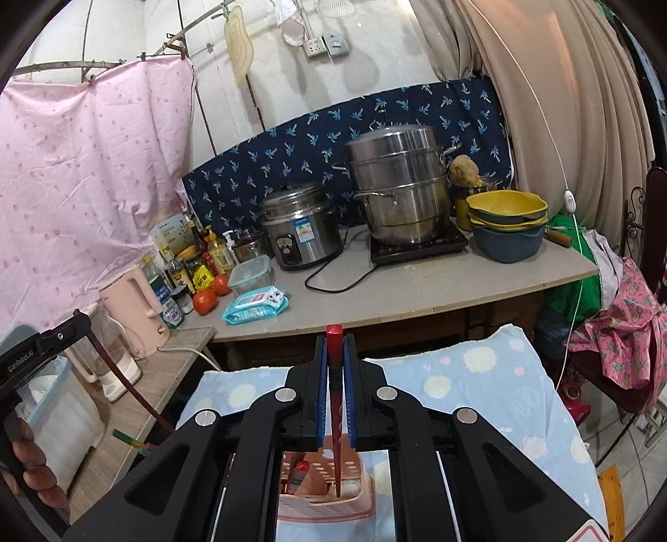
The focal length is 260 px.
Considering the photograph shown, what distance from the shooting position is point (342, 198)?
102.4 cm

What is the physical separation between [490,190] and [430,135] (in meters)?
0.295

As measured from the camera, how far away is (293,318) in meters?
0.623

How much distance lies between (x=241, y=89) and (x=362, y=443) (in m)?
1.329

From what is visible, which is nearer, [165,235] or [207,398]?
[207,398]

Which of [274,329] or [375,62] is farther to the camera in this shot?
[375,62]

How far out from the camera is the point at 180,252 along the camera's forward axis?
1005 mm

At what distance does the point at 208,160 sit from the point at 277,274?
2.142 feet

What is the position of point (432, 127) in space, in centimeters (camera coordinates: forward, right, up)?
(56.7, 25.8, 40.8)

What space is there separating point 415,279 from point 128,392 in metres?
0.802

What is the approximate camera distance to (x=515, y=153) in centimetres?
69.3

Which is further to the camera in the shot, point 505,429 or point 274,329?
point 274,329

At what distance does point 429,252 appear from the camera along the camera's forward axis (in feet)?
2.212

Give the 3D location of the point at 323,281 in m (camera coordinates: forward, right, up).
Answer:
(0.749, -0.034, -0.004)

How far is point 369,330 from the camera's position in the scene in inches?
26.69

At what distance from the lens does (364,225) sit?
1.117 metres

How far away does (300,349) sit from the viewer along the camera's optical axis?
74.4cm
